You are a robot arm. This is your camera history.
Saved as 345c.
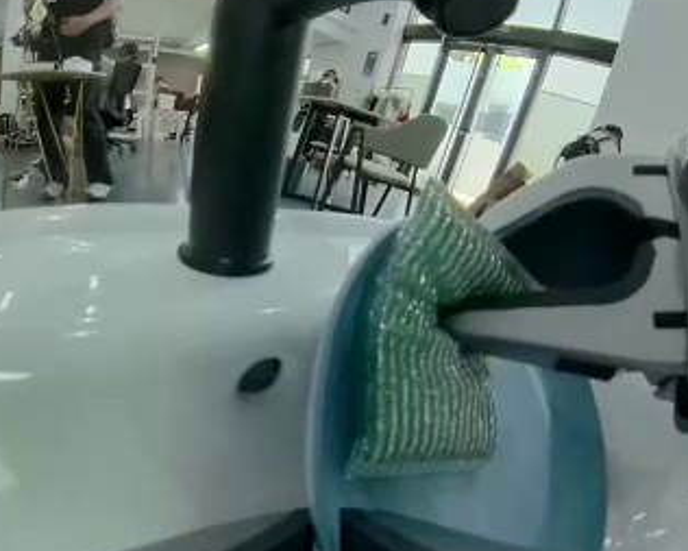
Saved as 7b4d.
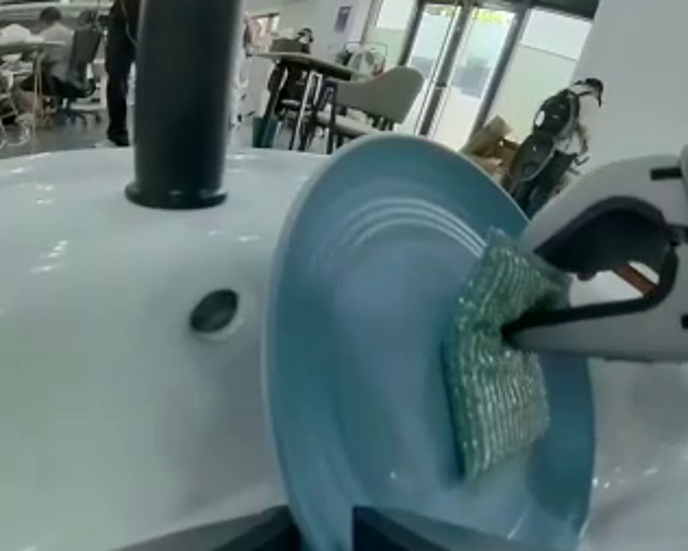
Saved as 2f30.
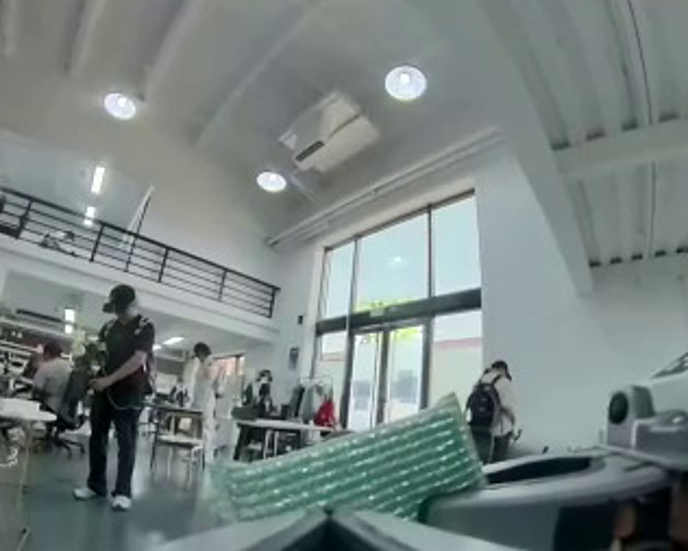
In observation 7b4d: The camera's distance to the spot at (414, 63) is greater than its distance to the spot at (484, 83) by 63.3 cm.
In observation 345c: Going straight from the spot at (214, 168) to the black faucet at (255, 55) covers 4.7 cm.
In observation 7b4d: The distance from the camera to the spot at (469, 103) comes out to 397.9 cm.
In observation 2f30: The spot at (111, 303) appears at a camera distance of 198.1 cm.
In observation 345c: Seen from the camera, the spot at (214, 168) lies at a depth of 13.3 cm.
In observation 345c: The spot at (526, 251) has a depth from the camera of 15.3 cm.
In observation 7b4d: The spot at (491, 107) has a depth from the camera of 377.7 cm.
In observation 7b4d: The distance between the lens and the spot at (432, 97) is 429.9 cm.
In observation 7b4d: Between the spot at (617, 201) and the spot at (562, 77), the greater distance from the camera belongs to the spot at (562, 77).
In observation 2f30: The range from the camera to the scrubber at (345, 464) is 12.2 cm.
